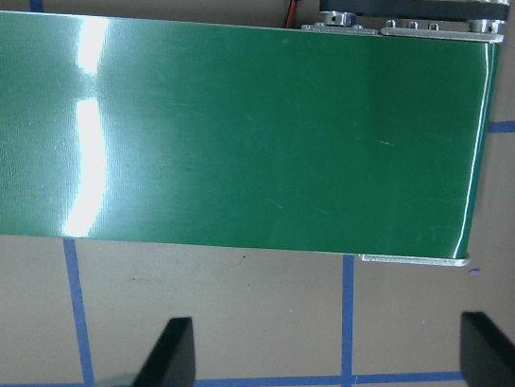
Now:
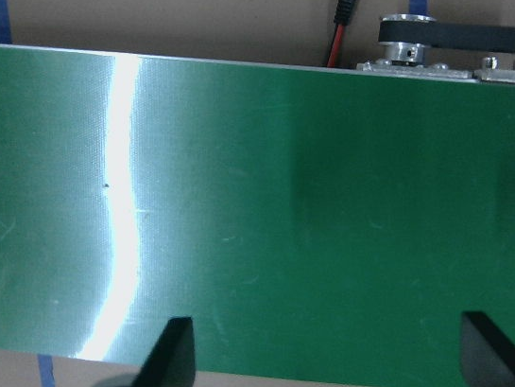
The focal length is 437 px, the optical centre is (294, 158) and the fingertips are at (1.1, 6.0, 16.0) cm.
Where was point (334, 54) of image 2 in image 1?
[289, 20]
